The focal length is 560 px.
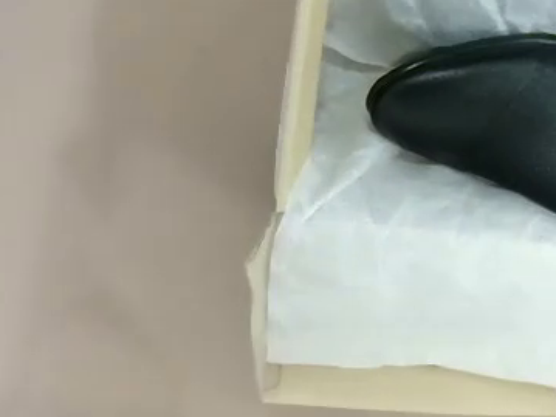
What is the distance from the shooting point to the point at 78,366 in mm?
487

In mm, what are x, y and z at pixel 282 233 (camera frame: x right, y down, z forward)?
(2, 13, 292)

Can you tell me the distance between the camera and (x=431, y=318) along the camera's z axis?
34.5 centimetres

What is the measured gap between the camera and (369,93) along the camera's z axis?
301mm

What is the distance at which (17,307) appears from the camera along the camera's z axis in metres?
0.466

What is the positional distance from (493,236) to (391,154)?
0.073 metres

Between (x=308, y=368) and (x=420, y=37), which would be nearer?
(x=420, y=37)

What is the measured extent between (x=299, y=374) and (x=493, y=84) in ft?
0.933

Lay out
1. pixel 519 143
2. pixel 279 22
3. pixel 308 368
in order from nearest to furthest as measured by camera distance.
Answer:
pixel 519 143 < pixel 279 22 < pixel 308 368

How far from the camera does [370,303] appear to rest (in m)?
0.338

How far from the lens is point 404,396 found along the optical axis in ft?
1.441

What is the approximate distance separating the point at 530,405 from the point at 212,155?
1.128 ft

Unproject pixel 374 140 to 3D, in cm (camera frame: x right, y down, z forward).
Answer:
(5.3, -3.9, 30.7)

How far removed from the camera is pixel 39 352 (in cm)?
48.4

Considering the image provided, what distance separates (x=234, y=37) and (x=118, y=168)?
128mm

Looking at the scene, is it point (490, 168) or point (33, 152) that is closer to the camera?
point (490, 168)

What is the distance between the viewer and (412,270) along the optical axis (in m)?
0.311
